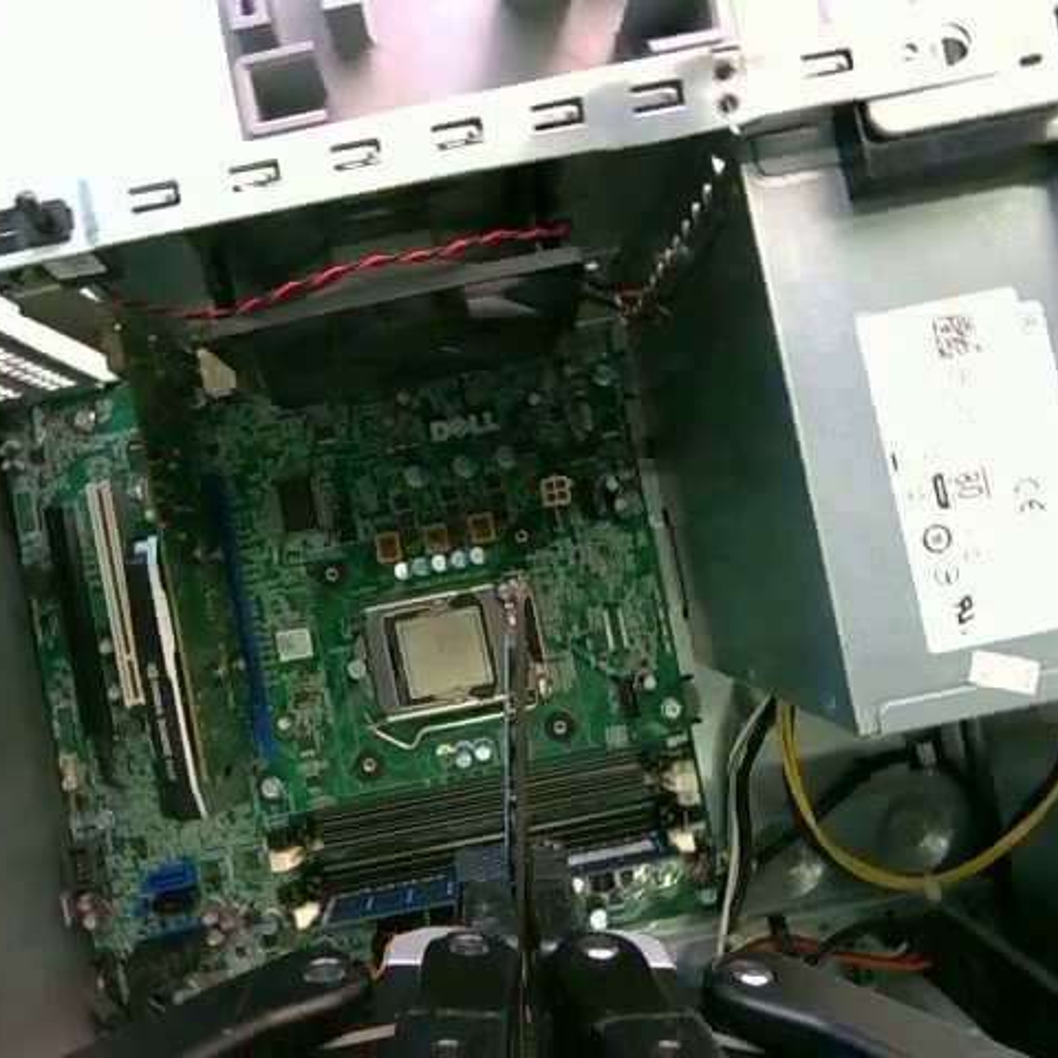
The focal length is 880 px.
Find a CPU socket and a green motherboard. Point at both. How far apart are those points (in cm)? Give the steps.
CPU socket: at (437, 660), depth ≈ 33.2 cm
Green motherboard: at (267, 605), depth ≈ 34.0 cm
Difference in the image plane ≈ 6.9 cm
Depth difference = 34.0 − 33.2 = 0.8 cm
Distance = √(difference in the image plane² + depth difference²) = √(6.9² + 0.8²) = 6.9 cm
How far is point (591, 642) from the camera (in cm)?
33.8
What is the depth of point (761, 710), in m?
0.326
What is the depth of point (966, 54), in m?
0.187
